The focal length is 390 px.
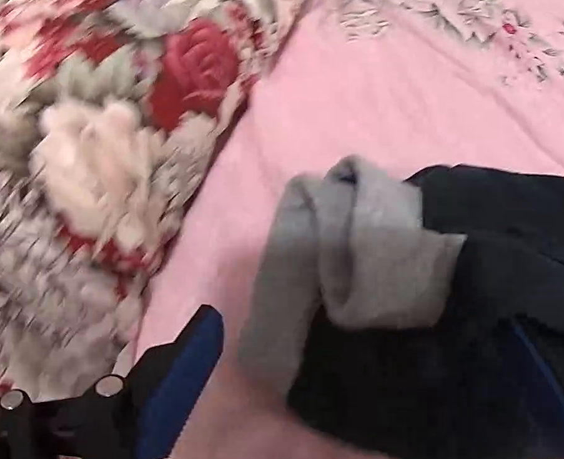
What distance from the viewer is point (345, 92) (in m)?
0.268

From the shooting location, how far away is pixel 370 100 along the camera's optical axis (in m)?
0.264

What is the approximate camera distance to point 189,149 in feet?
0.646

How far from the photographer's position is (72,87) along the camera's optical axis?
139 millimetres

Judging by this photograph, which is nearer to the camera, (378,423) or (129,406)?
(129,406)

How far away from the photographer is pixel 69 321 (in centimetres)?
13.4

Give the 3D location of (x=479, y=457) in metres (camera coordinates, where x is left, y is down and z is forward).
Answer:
(-0.074, 0.095, 0.121)

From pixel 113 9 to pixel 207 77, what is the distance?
6.6 cm

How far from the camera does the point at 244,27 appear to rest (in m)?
0.219

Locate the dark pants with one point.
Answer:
(544,244)

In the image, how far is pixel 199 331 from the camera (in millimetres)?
104

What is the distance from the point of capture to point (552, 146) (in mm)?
235

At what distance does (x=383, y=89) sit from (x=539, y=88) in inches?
5.86

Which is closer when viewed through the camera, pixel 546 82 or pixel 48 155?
pixel 48 155

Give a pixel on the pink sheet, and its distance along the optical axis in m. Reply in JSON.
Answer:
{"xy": [419, 88], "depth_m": 0.268}

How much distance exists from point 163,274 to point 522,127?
0.271m

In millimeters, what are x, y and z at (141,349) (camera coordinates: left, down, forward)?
(72, 59, 177)

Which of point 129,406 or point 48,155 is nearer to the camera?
point 129,406

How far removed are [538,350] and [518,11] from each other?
15.77 inches
